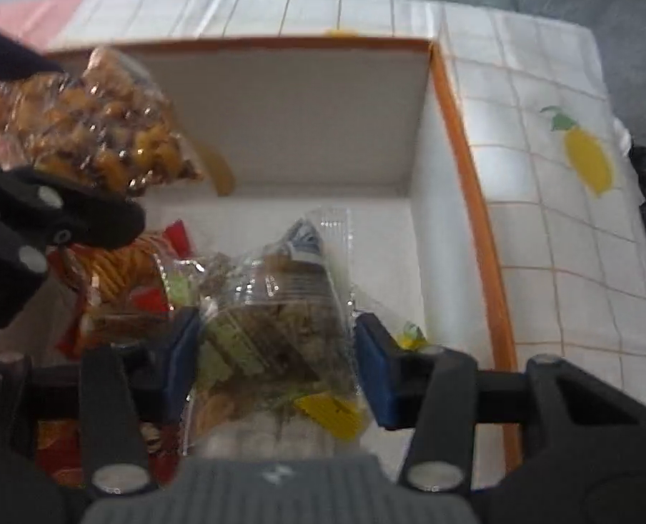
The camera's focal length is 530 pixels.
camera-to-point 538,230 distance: 324 millimetres
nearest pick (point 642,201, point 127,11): Point 127,11
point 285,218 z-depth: 321 millimetres
